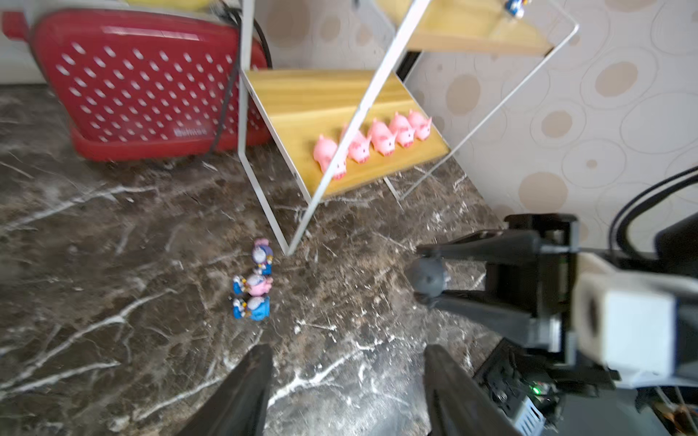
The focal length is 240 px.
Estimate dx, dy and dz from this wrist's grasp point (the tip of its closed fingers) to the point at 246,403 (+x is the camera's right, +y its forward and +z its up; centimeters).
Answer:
(-3.1, -2.0, -0.3)

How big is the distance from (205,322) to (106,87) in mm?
289

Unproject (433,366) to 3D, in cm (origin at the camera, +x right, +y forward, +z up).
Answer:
(3.1, 8.7, -5.0)

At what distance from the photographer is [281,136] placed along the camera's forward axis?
299 mm

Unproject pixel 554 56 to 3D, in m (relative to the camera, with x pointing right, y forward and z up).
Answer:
(0.471, 0.550, 0.341)

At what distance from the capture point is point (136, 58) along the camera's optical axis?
0.895ft

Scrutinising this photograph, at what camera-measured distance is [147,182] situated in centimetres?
37.2

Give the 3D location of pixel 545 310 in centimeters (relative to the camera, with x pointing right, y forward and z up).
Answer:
(13.5, 16.5, -5.9)

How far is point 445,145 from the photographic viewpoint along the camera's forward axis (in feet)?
1.431

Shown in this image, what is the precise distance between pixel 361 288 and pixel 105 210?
392mm

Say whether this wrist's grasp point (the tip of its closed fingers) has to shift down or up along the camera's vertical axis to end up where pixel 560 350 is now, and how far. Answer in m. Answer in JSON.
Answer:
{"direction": "down", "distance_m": 0.036}

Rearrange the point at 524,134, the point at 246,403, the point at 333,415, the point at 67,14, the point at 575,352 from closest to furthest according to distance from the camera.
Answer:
the point at 246,403, the point at 575,352, the point at 67,14, the point at 333,415, the point at 524,134

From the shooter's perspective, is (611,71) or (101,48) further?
(611,71)

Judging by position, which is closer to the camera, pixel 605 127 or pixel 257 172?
pixel 257 172

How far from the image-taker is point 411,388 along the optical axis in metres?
0.387

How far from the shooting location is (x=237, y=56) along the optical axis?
31.2 cm

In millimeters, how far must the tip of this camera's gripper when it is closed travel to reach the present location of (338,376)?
308

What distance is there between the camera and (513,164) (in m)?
0.677

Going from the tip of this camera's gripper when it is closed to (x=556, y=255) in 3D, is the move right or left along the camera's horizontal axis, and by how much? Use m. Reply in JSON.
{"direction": "right", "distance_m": 0.144}

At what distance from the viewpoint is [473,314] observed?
7.05 inches

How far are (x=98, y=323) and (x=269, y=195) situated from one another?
26.7 cm

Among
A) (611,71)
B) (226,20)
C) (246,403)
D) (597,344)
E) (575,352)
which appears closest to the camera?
(246,403)

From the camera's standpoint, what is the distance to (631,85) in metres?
0.477

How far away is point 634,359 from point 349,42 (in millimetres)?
751

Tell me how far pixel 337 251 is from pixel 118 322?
0.303m

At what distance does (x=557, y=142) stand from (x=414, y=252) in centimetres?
44.8

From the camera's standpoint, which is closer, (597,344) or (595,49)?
(597,344)
